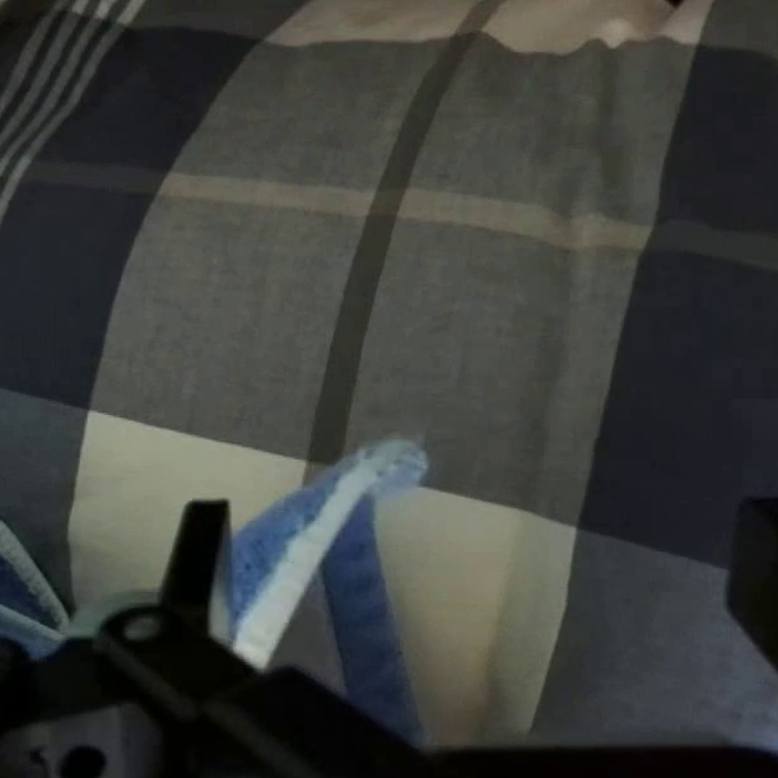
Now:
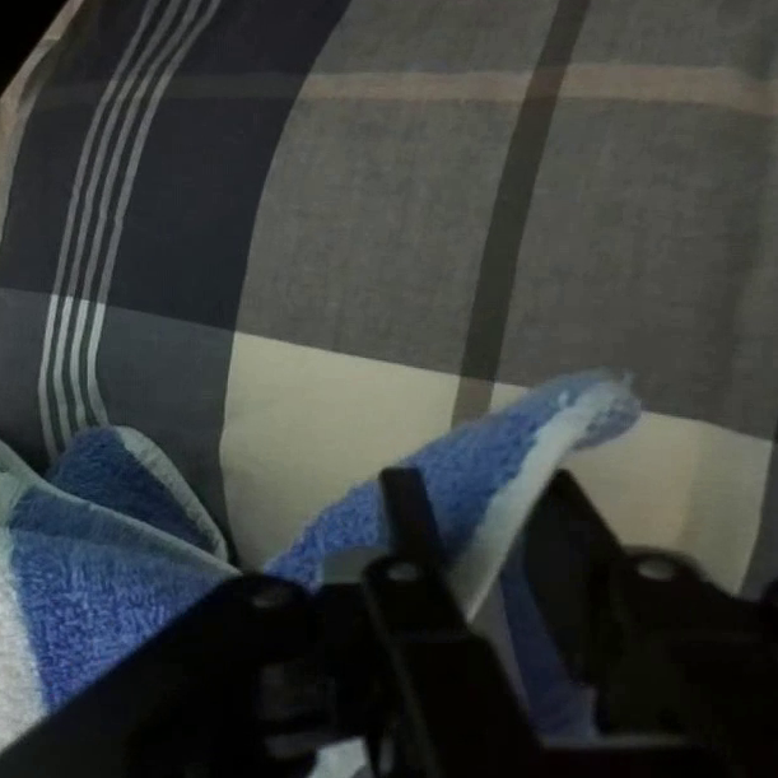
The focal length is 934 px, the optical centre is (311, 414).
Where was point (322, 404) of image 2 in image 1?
[174, 483]
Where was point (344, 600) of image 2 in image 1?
on the gripper
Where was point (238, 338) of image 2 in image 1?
[92, 416]
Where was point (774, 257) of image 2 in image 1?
[576, 369]
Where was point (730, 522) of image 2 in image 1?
[541, 600]
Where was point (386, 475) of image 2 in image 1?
moved
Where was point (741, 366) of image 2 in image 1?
[549, 460]
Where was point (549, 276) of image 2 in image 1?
[388, 374]
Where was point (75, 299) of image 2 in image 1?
out of view
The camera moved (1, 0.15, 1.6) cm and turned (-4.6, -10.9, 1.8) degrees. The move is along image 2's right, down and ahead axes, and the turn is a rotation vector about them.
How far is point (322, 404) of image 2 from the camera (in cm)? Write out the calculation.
Same point in image 1: (174, 483)
Lens distortion: small
Corrected for the turn = (174, 483) rotated by (4.6, 10.9, -1.8) degrees = (354, 409)
Disparity in x = 354 - 322 = 32 px
Pixels from centre = 354 - 311 = 43 px
Depth = (focal length × move right - pixels from centre × move ahead) / disparity = (934 × 1 - 43 × 1.6) / 32 = (934 - 68.8) / 32 = 865.2 / 32 = 27.0 cm
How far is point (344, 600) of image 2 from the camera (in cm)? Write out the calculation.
Same point in image 1: it moves with the camera, so can't triangulate
Depth ≈ 12.9 cm
